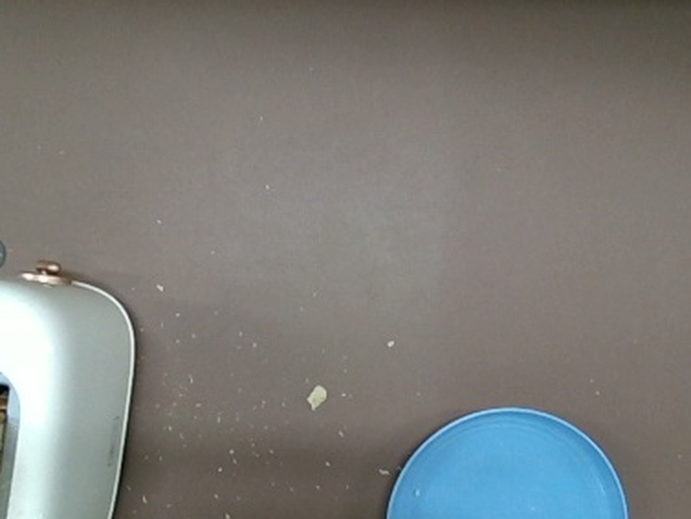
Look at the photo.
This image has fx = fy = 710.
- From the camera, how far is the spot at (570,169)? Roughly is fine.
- 0.60 m
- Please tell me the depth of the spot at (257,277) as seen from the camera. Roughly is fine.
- 0.59 m
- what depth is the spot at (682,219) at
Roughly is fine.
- 0.60 m
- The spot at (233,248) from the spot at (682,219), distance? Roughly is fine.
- 0.38 m
